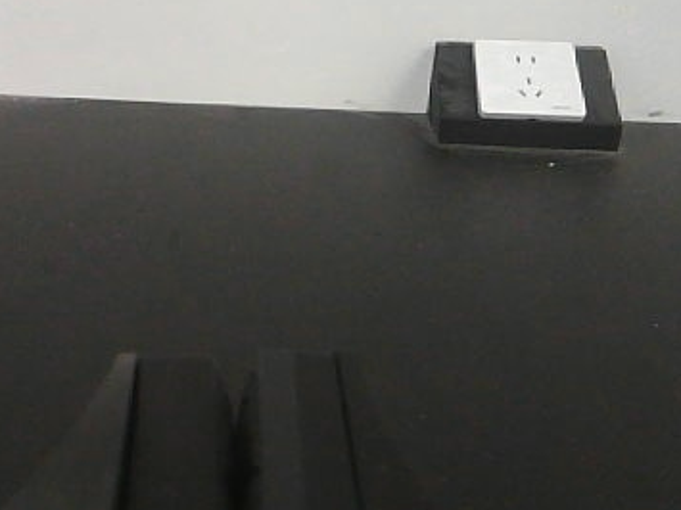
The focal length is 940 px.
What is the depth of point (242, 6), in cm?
82.8
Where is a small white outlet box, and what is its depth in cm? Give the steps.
Pixel: (524, 77)
Edges: (476, 80), (580, 80)
Span in the image = 580 − 476 = 104 px
Actual span ≈ 8.5 cm
Distance from the camera = focal length × actual span ÷ span in the image = 940 × 8.5 ÷ 104 = 76.8 cm
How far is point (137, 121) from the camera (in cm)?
80.7
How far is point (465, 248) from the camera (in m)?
0.594
